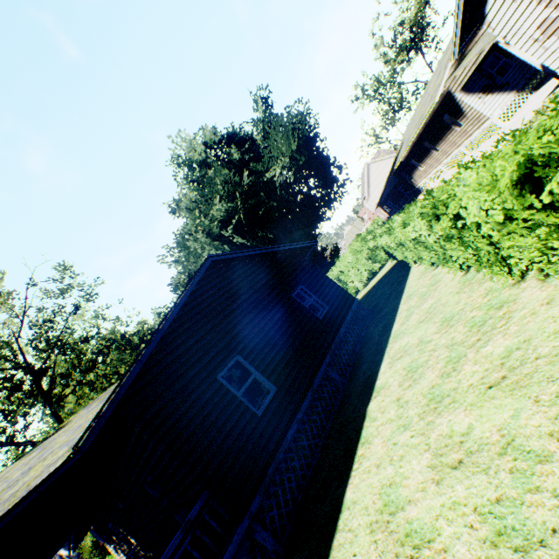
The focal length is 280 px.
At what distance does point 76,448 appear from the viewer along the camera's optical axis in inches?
199

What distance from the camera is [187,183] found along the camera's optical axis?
37.6 meters

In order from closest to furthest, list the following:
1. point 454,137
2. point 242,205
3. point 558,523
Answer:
point 558,523 < point 454,137 < point 242,205

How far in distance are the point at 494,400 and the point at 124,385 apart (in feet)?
22.5

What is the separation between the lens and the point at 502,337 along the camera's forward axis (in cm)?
472

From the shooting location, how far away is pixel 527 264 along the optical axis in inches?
168

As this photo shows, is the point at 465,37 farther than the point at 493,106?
No

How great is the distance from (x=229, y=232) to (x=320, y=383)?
21.0m

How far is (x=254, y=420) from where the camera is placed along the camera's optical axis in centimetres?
748

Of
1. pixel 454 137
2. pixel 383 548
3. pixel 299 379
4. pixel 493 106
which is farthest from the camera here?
pixel 454 137

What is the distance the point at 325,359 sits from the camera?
1012 centimetres

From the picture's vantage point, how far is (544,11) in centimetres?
862

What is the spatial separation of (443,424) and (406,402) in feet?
4.51

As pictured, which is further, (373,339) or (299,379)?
(373,339)

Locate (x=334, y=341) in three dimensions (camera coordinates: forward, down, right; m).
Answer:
(10.97, 2.42, 2.18)

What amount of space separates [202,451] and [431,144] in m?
28.6

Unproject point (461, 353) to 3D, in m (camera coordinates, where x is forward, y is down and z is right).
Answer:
(5.40, 1.43, 3.52)

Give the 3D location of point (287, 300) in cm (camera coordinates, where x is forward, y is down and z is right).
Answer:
(1143, 88, 34)

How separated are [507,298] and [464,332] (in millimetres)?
1012

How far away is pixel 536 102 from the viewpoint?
14.9 meters

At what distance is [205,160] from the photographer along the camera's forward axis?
36000mm

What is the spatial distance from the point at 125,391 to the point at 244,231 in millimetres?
24974

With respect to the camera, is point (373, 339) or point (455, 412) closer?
point (455, 412)
